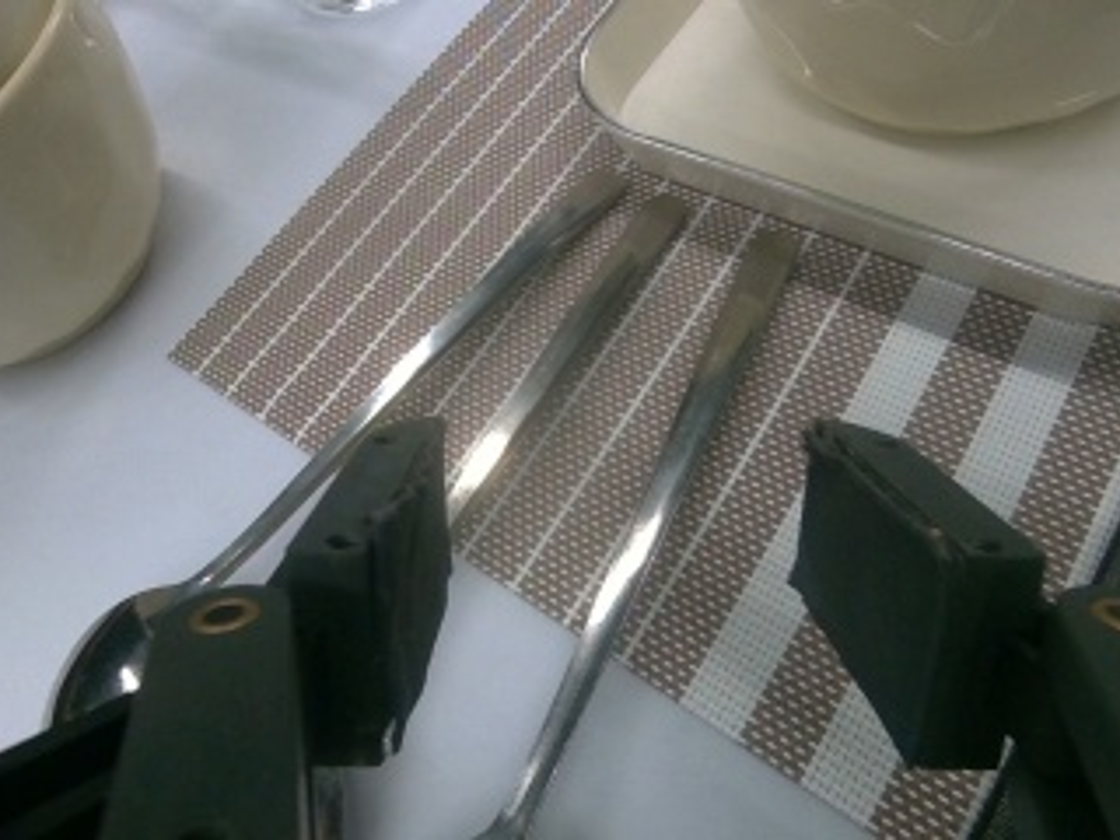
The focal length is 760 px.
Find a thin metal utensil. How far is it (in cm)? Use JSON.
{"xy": [106, 670], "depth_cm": 14.3}
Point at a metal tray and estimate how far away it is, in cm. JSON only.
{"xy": [1114, 211], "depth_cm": 15.6}
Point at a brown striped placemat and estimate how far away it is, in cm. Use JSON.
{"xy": [1027, 393], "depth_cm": 14.4}
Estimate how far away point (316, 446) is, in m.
0.173
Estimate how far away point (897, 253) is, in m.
0.160
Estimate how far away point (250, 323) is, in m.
0.194
